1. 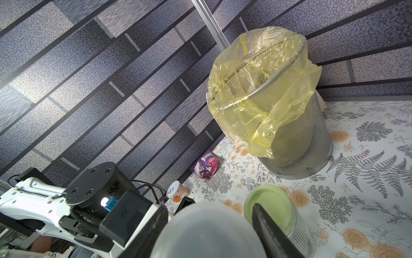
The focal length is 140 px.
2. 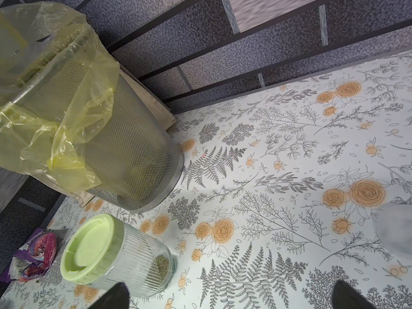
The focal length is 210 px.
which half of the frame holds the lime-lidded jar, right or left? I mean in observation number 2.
left

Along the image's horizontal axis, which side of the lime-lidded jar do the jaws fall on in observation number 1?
left

